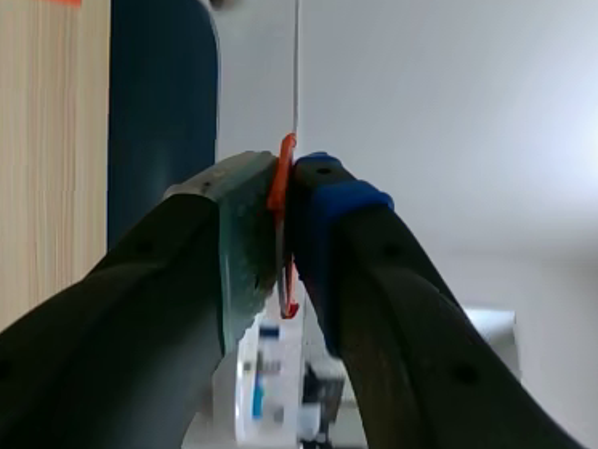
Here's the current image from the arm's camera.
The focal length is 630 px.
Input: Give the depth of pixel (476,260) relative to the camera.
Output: 2.83 m
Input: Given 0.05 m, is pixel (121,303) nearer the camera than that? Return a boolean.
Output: false
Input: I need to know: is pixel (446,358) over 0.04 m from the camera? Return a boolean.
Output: true
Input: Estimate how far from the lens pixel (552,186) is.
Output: 2.10 m
